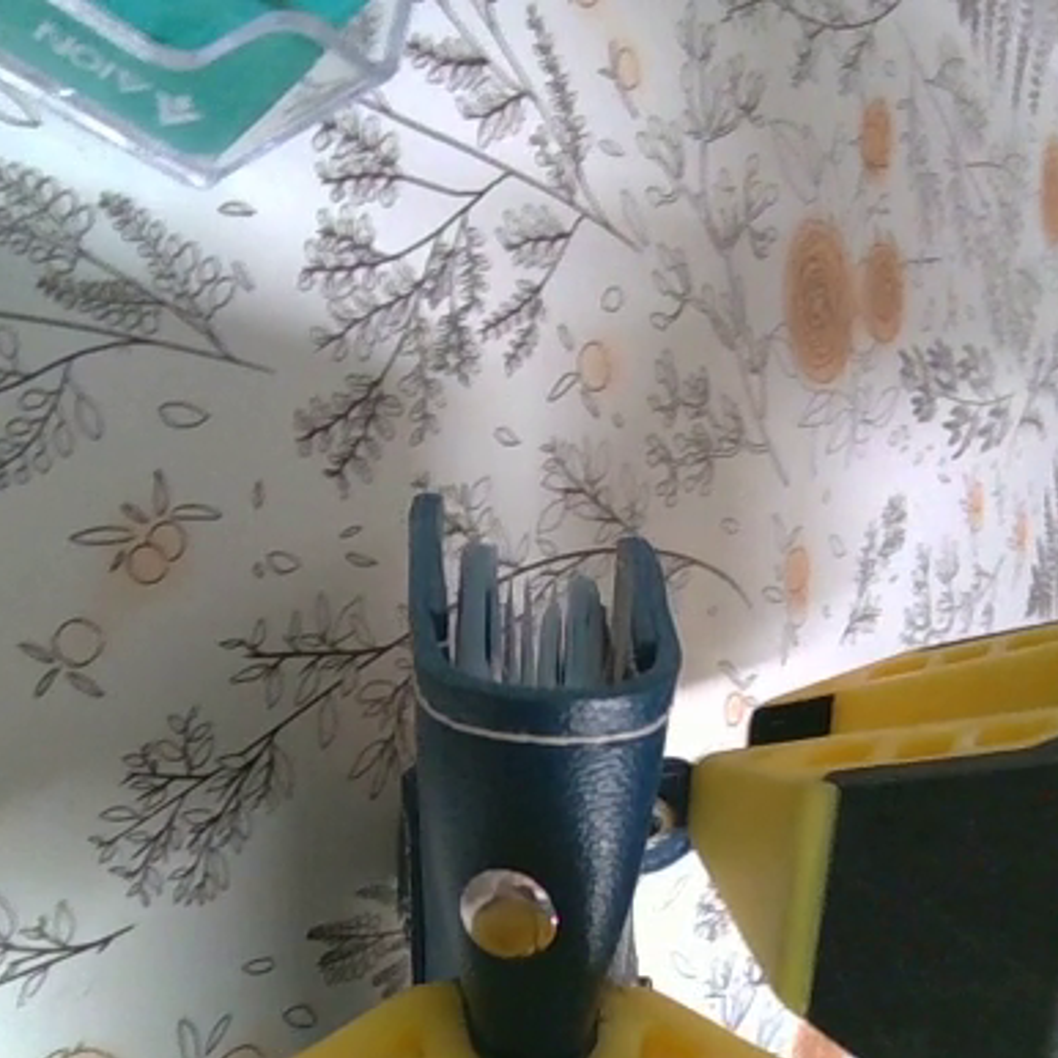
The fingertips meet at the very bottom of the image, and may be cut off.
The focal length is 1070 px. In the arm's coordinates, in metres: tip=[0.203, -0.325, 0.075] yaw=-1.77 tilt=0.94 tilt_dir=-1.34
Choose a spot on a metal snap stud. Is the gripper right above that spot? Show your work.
Metal snap stud: at (508, 914)
Going straight down, the gripper lands at: (144, 909)
Offset right in the image: about -0.014 m (measured parallel to the ground, though from here the point appears right of the landing spot)
Offset up in the image: about 0.019 m
Image right, in the arm's axes = (cos(yaw), sin(yaw)) = (cos(-1.77), sin(-1.77)) = (-0.198, -0.980)
Image up, in the arm's axes = (-sin(yaw), cos(yaw)) = (0.980, -0.198)
Move = offset right * image right + offset up * image up = -0.014 * (-0.198, -0.980) + 0.019 * (0.980, -0.198) = (0.021, 0.010) m
New position = tip + move = (0.203, -0.325) + (0.021, 0.010) = (0.224, -0.315) m
Distance to move = sqrt(0.021^2 + 0.010^2) = 0.023 m
Lined up (within 0.02 m)? 0.023 >= 0.02, so no
